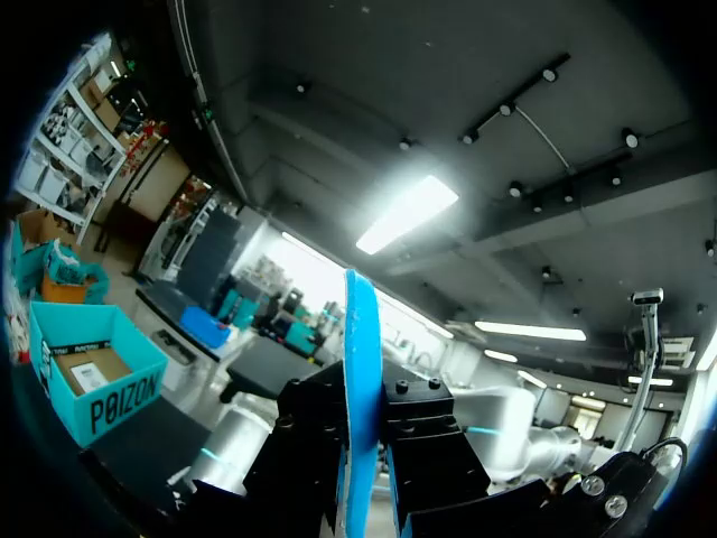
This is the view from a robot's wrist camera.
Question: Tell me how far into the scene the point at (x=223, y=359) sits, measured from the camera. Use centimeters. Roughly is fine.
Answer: 120 centimeters

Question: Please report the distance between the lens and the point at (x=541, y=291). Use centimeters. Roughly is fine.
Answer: 282 centimeters

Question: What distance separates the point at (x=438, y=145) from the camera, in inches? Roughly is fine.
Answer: 77 inches

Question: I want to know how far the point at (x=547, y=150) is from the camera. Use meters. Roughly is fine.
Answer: 1.29 meters

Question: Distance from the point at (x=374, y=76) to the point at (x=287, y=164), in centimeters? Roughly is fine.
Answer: 233 centimeters

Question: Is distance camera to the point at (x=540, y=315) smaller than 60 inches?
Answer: no

